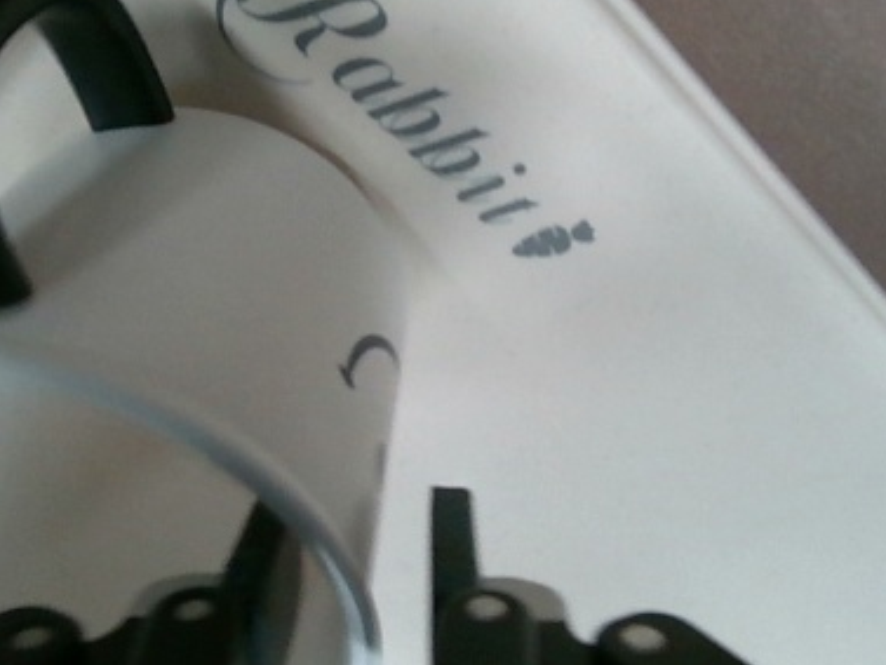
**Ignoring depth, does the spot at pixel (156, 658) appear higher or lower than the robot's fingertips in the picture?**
The spot at pixel (156, 658) is lower in the picture.

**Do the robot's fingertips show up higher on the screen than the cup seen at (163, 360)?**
No.

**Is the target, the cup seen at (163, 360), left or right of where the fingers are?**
Left, that's it.

